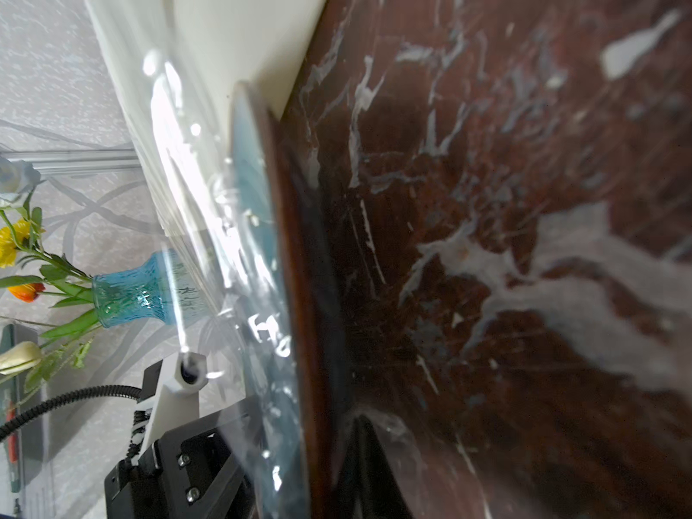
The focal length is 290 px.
What's the depth to the surface at x=143, y=481? (Unit: centimetres)
Answer: Roughly 17.4 cm
What is the direct line distance between the surface at x=90, y=78 and the surface at x=354, y=103? (Unit: centimetres)
Answer: Roughly 60.8 cm
How much is the distance from the surface at x=143, y=481 to the surface at x=72, y=249? (Unit: centimetres)
Answer: Roughly 59.9 cm
Let me know the depth of the surface at x=354, y=103. (Unit: centimetres)
Answer: Roughly 10.9 cm
